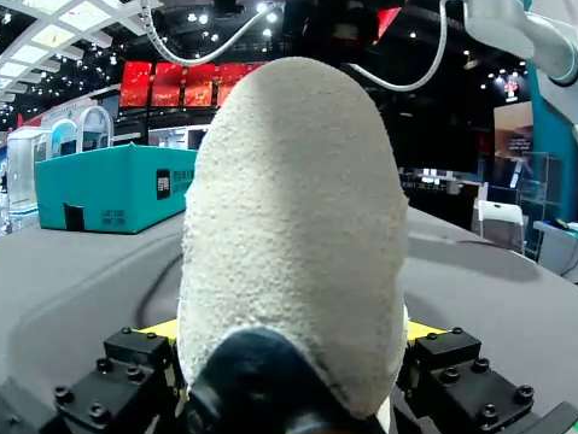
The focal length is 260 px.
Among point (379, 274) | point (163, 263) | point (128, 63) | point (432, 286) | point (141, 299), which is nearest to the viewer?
point (379, 274)

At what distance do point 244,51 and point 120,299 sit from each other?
5.735m

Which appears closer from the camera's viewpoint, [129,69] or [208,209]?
[208,209]

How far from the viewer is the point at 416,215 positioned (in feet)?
1.944

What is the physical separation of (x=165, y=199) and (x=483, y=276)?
523mm

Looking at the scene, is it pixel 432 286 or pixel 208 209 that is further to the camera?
pixel 432 286

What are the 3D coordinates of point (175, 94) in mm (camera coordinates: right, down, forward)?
(-2421, -2603, 4594)

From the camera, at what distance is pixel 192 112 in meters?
4.734

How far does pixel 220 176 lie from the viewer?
6.2cm

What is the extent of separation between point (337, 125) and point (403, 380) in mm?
90

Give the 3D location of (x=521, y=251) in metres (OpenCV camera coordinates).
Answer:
(1.739, 0.235, 1.304)

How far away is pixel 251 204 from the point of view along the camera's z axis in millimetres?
60

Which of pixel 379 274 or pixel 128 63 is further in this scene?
pixel 128 63

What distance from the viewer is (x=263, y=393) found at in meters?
0.047

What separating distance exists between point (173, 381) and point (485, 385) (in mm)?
99

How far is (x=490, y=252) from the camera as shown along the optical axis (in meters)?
0.302

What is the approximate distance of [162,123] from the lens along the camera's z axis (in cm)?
466.0

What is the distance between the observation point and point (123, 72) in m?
4.240

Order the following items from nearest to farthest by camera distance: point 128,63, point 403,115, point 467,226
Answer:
point 467,226, point 403,115, point 128,63

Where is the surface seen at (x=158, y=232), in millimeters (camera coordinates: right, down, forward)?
(-212, 22, 377)

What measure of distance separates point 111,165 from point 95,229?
0.382 ft

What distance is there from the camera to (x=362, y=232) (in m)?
0.060

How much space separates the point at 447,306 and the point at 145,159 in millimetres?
451
